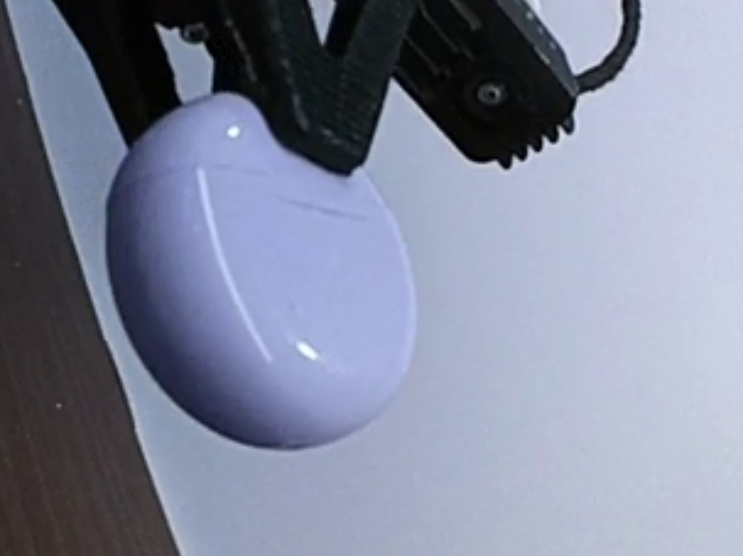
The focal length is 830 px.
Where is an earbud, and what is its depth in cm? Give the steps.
Pixel: (256, 263)
Endpoints: (111, 190), (402, 372)
Size in the image = sqrt((402 - 111)^2 + (372 - 190)^2) = 343 px
Real size: about 4.3 cm
Distance from the camera = focal length * real size / size in the image = 830 * 4.3 / 343 = 10.4 cm
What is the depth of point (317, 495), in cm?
68.2
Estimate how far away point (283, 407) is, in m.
0.09
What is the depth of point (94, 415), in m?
0.63
